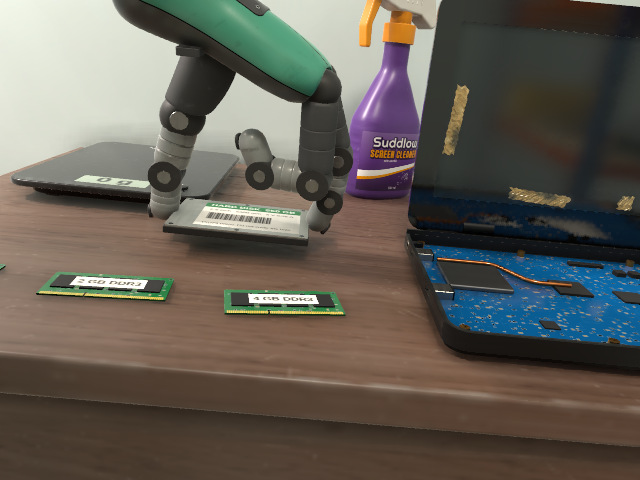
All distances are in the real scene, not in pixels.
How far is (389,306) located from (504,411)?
0.096m

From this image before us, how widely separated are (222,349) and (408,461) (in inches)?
4.32

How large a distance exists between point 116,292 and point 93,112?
18.00 inches

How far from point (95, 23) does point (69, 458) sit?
21.49 inches

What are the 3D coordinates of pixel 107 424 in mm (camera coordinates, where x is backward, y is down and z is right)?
(-255, 90, -104)

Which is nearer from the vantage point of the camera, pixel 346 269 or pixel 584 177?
pixel 346 269

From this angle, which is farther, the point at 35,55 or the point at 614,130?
the point at 35,55

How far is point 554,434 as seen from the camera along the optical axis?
244mm

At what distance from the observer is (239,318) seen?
0.925ft

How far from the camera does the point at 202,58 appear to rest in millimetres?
329

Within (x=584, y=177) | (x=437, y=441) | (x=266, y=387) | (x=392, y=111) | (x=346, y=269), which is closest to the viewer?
(x=266, y=387)

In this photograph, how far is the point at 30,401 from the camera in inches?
9.87

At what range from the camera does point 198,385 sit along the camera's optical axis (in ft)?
0.769

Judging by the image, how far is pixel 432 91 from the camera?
38.0 cm

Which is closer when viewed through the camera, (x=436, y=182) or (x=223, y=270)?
(x=223, y=270)

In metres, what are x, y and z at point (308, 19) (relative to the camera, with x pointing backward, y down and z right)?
(-0.633, -0.268, -0.014)

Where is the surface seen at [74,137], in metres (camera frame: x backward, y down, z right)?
(-0.676, -0.133, -0.319)

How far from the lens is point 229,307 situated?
0.288m

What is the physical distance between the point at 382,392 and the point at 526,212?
236mm

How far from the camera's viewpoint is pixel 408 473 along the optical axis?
10.46 inches

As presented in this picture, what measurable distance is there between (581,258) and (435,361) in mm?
222

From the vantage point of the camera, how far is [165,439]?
25.8 cm

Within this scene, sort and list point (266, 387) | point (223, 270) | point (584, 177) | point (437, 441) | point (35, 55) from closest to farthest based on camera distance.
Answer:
point (266, 387), point (437, 441), point (223, 270), point (584, 177), point (35, 55)
